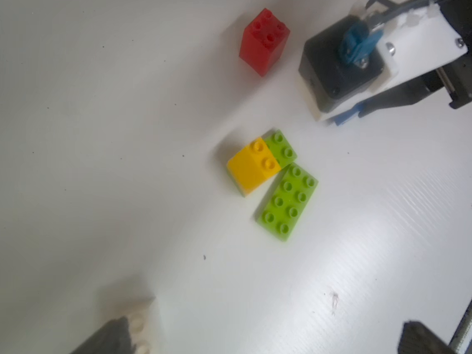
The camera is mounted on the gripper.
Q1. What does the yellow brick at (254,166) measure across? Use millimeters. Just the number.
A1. 38

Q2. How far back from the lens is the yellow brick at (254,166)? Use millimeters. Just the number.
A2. 231

